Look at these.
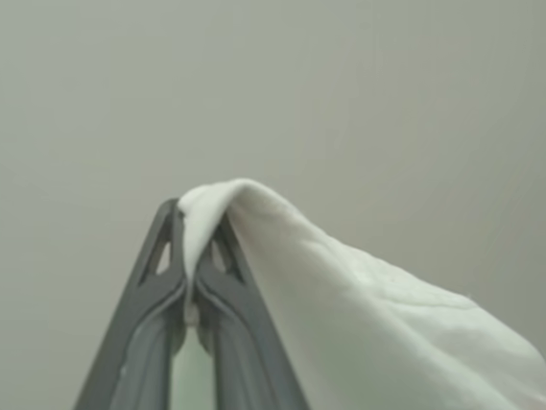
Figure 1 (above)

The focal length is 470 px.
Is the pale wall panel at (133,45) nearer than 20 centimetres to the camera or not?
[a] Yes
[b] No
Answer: [b] No
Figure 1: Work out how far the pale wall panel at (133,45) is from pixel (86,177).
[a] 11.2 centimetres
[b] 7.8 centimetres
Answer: [a] 11.2 centimetres
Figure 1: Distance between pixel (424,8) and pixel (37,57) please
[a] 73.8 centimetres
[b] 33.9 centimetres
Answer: [b] 33.9 centimetres
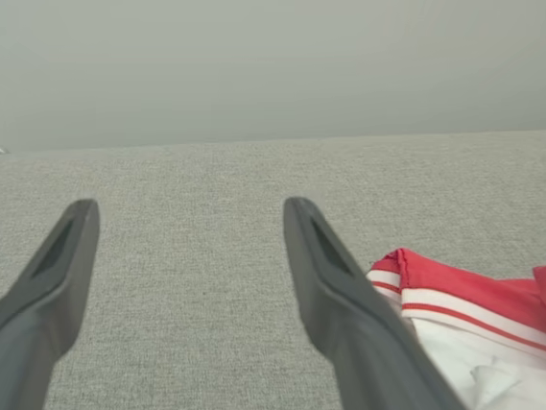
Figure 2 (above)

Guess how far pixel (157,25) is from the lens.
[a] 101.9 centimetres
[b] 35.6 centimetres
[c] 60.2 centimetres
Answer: [c] 60.2 centimetres
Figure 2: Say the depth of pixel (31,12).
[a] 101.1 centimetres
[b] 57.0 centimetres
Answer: [b] 57.0 centimetres
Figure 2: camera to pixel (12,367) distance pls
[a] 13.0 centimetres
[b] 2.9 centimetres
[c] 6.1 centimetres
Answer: [c] 6.1 centimetres
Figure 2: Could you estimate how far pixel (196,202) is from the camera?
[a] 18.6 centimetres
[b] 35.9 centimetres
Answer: [b] 35.9 centimetres
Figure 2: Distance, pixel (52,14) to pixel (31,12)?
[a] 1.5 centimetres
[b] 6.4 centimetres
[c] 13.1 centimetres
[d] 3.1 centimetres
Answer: [d] 3.1 centimetres
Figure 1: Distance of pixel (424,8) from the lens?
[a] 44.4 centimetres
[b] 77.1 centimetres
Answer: [a] 44.4 centimetres
